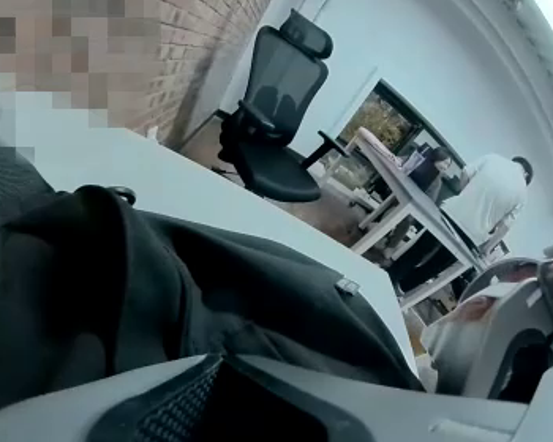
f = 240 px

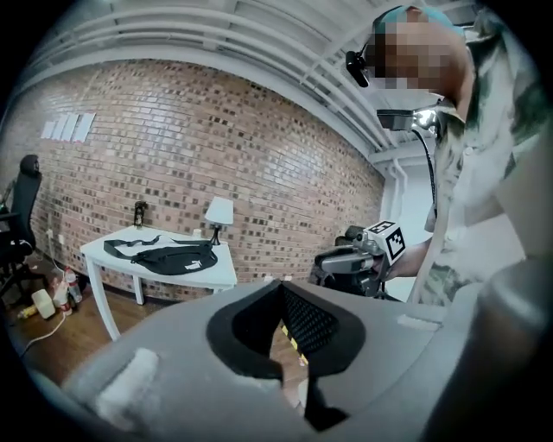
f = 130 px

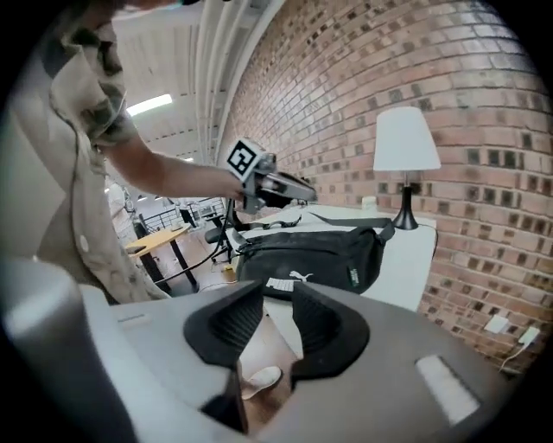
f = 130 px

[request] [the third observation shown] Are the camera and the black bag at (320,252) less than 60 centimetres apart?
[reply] Yes.
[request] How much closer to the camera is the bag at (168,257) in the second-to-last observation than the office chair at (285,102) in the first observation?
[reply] 88 centimetres.
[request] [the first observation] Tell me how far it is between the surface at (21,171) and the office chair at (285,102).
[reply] Approximately 143 centimetres.
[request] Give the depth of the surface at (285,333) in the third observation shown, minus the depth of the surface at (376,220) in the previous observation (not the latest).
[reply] -205 centimetres.
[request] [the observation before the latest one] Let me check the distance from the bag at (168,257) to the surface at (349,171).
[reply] Approximately 211 centimetres.
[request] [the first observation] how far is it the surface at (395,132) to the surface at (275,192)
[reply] Approximately 249 centimetres.
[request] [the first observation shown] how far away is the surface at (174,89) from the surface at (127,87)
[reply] Approximately 44 centimetres.
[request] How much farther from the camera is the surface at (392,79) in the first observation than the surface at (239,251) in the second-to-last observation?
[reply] 129 centimetres.
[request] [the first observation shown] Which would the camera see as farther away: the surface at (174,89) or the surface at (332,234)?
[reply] The surface at (332,234).
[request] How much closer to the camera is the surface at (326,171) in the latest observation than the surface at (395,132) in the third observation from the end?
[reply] 216 centimetres.
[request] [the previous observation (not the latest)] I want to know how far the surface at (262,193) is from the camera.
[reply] Approximately 118 centimetres.
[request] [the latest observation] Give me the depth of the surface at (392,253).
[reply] Approximately 26 centimetres.
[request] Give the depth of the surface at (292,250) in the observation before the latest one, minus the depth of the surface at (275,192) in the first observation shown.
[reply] 30 centimetres.
